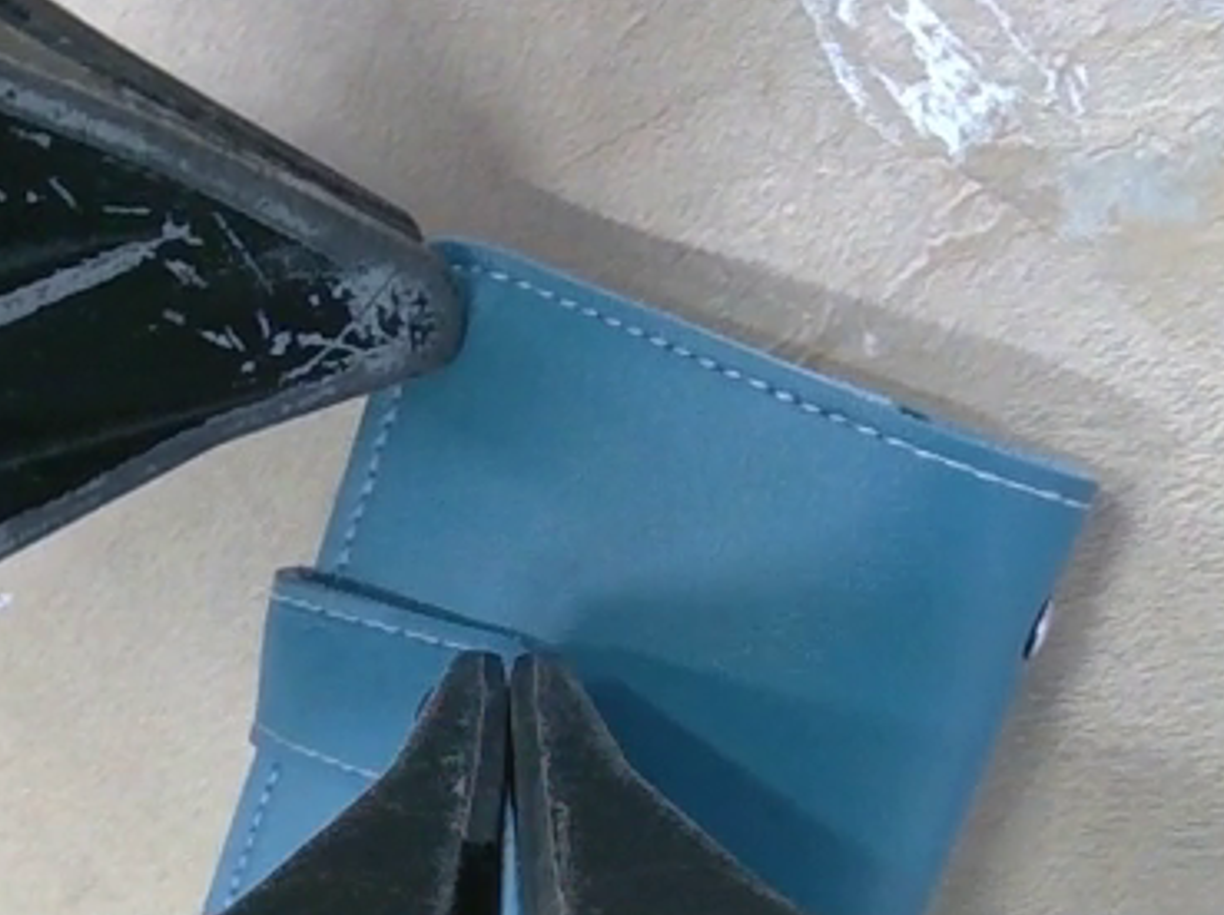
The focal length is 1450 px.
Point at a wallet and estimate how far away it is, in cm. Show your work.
Position in the image: (638, 505)
Edges: (315, 565), (961, 816)
Size in pixels = √((961 - 315)² + (816 - 565)²) = 693 px
True size ≈ 7.6 cm
Distance from the camera = focal length × true size / size in pixels = 1450 × 7.6 / 693 = 15.9 cm
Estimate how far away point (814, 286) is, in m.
0.15
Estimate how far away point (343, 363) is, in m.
0.15
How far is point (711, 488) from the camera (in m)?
0.15
